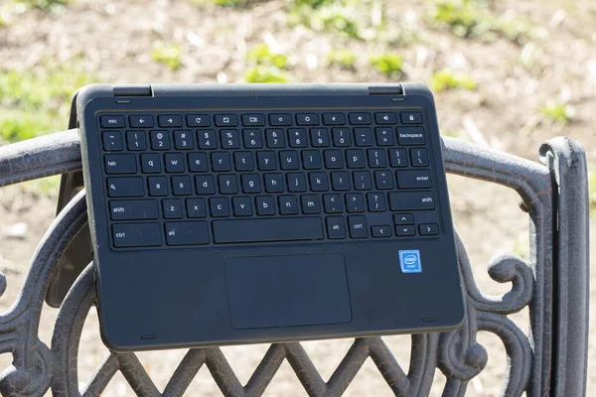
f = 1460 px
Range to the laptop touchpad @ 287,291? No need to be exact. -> 118 cm
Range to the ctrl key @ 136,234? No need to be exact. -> 115 cm
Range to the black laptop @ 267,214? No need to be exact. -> 119 cm
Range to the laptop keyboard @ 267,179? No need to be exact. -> 119 cm
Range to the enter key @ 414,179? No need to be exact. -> 123 cm
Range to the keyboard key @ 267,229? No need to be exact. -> 118 cm
